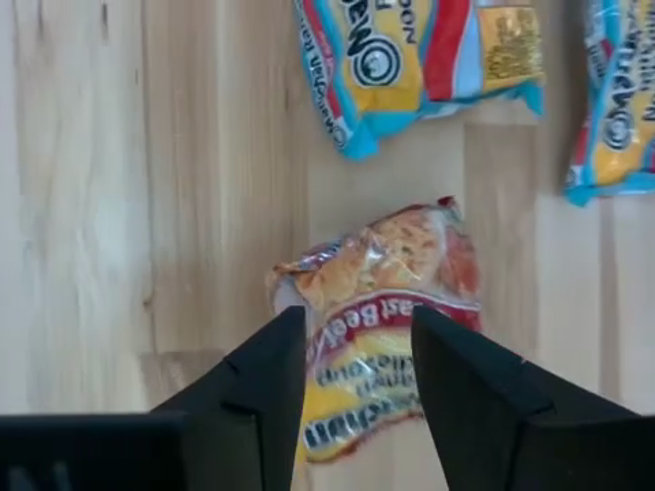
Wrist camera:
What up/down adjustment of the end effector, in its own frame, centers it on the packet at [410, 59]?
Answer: up by 6.8 centimeters
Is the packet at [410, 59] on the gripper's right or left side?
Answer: right
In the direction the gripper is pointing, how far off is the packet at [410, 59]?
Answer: ~11.5 centimeters
